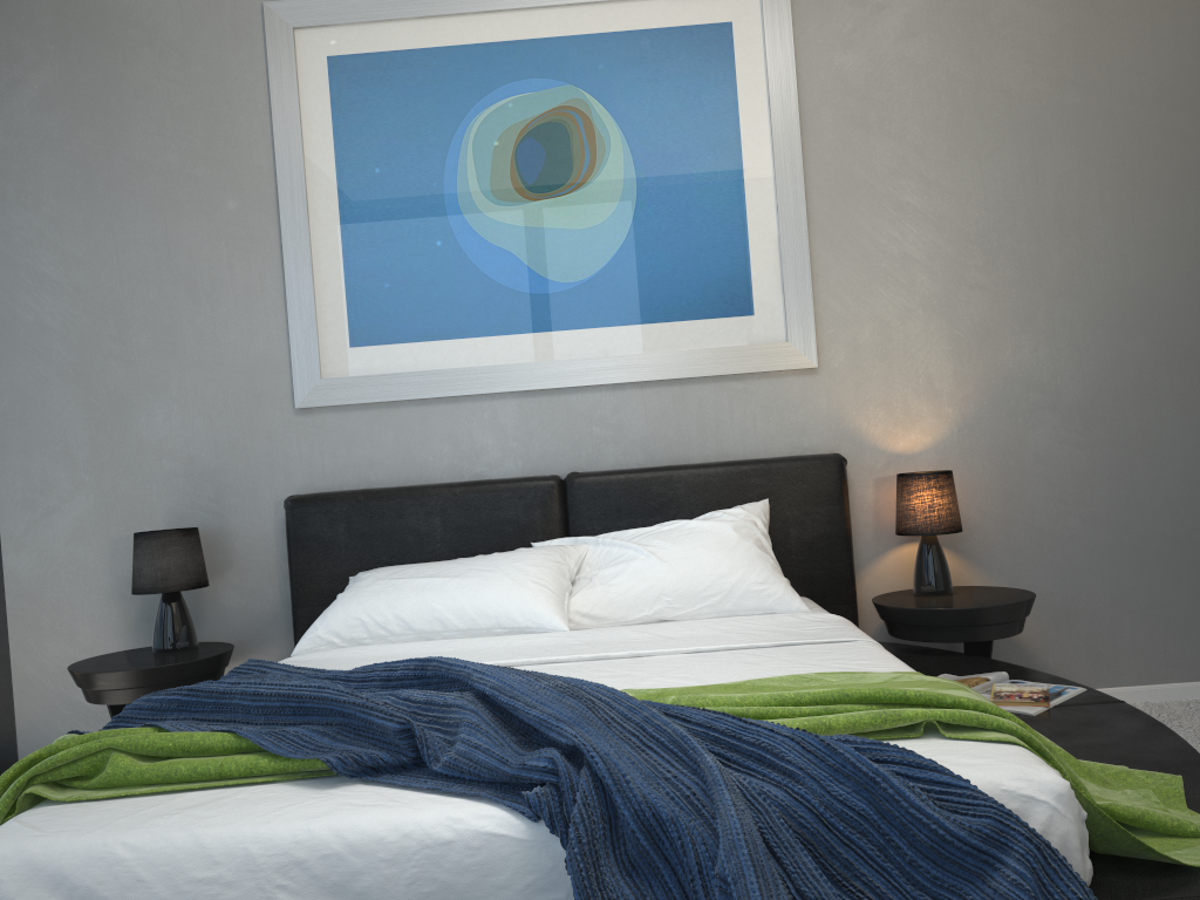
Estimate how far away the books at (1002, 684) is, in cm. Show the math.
Edges: (938, 676), (1065, 700)
True size ≈ 33.3 cm
Size in pixels = √((1065 - 938)² + (700 - 676)²) = 129 px
Focal length ≈ 1040 px
Depth = focal length · true size / size in pixels = 1040 · 33.3 / 129 = 268.5 cm
